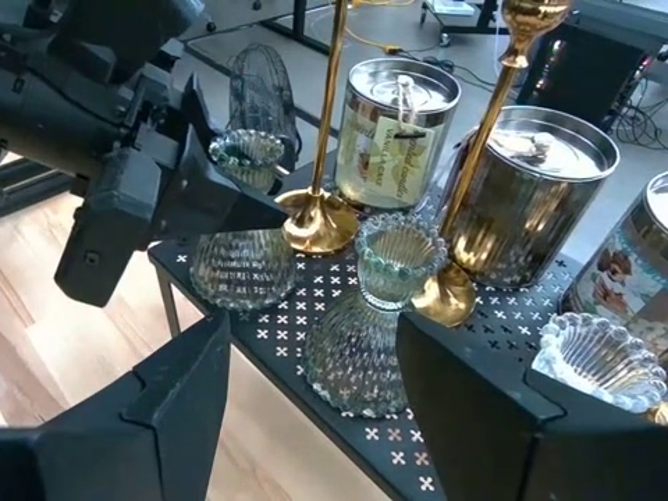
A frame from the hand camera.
How far does the TCP still need to travel forward to reach the level of the metal tin at pixel (401,96)?

About 20.8 centimetres.

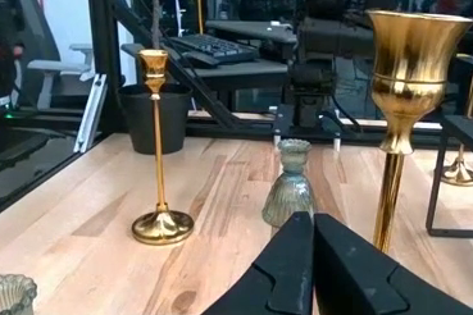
How far does the TCP still need to travel forward to reach the level of the tall brass candlestick at pixel (163,227)?

About 29.8 centimetres.

